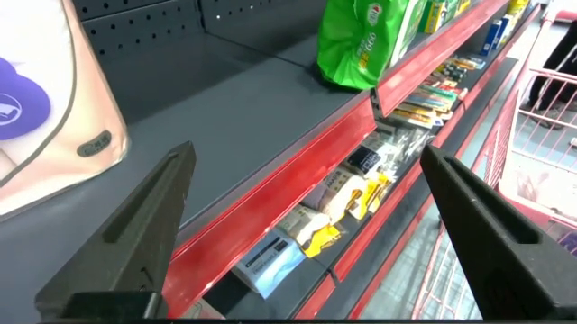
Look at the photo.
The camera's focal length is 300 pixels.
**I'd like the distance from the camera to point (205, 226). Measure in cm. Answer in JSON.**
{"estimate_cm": 20.6}

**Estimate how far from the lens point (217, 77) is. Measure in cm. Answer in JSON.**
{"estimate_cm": 36.1}

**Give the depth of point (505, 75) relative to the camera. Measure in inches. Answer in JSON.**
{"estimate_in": 74.4}

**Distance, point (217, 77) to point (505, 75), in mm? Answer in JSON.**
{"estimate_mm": 2194}

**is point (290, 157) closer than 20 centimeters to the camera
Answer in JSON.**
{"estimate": false}

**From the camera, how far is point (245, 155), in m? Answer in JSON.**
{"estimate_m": 0.253}

